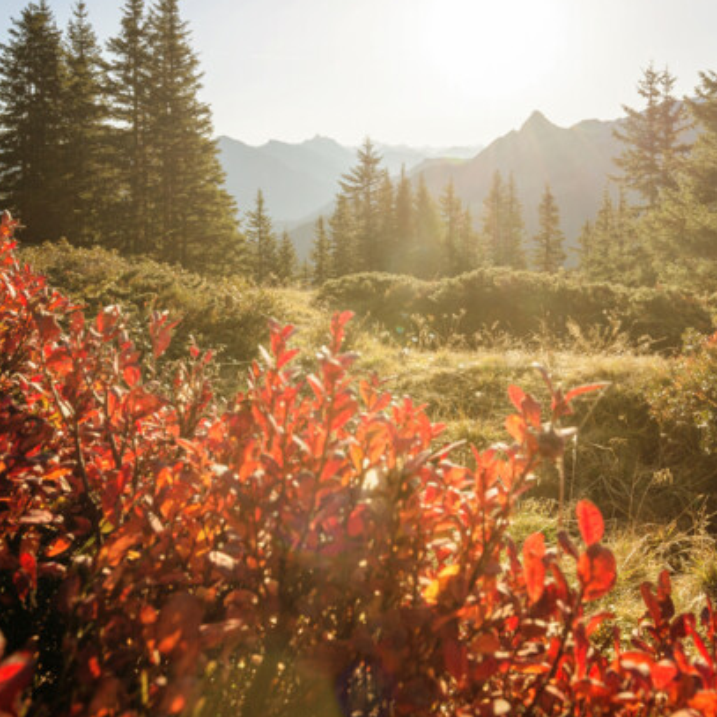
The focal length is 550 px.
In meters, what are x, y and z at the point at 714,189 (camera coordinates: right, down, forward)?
(9.15, -4.34, 12.78)

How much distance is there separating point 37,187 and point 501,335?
68.6ft

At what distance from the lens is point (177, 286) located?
9108mm

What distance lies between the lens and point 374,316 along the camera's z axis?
1170 cm

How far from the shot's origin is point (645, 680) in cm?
99

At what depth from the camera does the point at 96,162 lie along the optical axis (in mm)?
23114

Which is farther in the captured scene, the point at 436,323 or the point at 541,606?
the point at 436,323

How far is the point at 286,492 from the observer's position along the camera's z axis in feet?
3.97

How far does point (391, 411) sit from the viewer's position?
142 cm

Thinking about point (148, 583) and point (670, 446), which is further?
point (670, 446)

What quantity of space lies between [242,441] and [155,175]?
24.9 metres

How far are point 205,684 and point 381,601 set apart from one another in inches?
18.4

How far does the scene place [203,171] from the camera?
23.5 metres

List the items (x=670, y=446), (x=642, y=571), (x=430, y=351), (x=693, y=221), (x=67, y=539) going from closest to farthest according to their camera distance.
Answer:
(x=67, y=539) → (x=642, y=571) → (x=670, y=446) → (x=430, y=351) → (x=693, y=221)

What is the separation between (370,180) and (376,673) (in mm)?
45564

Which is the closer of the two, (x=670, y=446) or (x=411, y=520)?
(x=411, y=520)

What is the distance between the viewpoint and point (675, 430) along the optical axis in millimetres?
4728

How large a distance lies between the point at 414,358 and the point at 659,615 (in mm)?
6699

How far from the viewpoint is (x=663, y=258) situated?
14568 millimetres

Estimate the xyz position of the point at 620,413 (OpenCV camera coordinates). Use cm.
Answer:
(262, 54, 524)

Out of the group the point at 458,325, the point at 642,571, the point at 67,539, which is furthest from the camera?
the point at 458,325

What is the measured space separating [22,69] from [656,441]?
27491 millimetres

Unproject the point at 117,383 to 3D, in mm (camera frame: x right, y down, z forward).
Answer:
(-734, 67, 1823)
